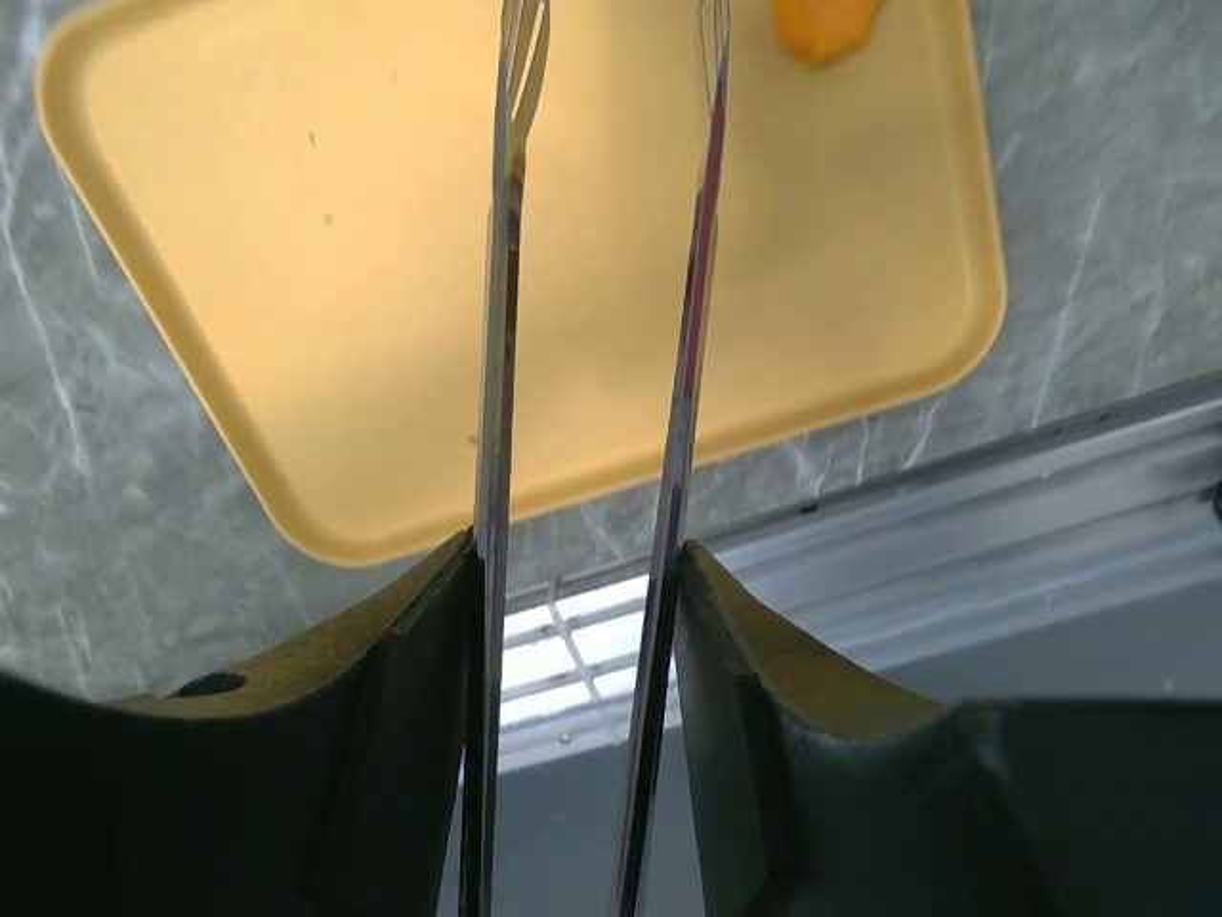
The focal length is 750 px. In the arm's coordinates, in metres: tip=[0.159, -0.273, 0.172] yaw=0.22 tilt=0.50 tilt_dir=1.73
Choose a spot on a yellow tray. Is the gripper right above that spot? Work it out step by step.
Yellow tray: pixel (289, 287)
Spot straight below the gripper: (584, 359)
Offset right in the picture ≈ -0.115 m
Offset up in the picture ≈ 0.029 m
Picture right, in the arm's axes = (cos(yaw), sin(yaw)) = (cos(0.22), sin(0.22)) = (0.976, 0.218)
Picture up, in the arm's axes = (-sin(yaw), cos(yaw)) = (-0.218, 0.976)
Move = offset right × picture right + offset up × picture up = -0.115 × (0.976, 0.218) + 0.029 × (-0.218, 0.976) = (-0.119, 0.003) m
Goal = tip + move = (0.159, -0.273) + (-0.119, 0.003) = (0.040, -0.270) m
Length of the move = √((-0.119)² + 0.003²) = 0.119 m
Lined up (within 0.02 m)? 0.119 ≥ 0.02, so no
